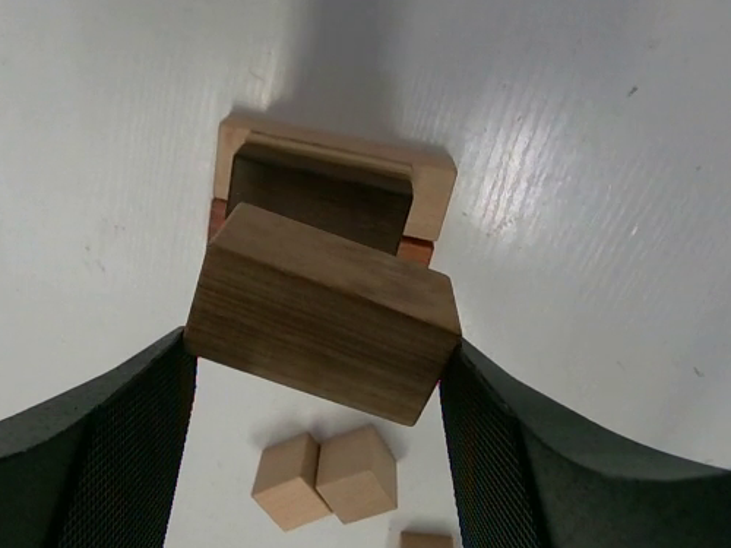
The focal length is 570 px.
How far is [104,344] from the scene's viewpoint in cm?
26.9

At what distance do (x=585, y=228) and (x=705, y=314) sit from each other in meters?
0.070

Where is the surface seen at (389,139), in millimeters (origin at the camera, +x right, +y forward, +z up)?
(9, 218, 51)

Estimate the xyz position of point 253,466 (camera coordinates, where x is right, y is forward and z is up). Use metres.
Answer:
(-0.060, 0.305, -0.103)

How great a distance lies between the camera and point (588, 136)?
0.707 ft

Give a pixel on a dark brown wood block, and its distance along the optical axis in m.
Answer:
[320,320], 0.128 m

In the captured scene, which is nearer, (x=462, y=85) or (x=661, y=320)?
(x=462, y=85)

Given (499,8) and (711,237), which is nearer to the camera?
(499,8)

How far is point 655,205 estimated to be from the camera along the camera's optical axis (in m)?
0.228

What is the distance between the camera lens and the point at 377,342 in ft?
0.430

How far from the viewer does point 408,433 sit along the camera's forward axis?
290 millimetres

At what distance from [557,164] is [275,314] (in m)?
0.142

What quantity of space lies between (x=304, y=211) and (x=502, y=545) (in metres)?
0.122

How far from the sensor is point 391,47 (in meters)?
0.202

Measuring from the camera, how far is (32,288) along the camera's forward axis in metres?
0.256

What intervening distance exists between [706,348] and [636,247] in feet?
0.211

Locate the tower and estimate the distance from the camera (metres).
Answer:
[335,184], 0.183 metres

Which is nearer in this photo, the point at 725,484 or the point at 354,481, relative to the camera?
the point at 725,484

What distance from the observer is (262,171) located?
182 millimetres
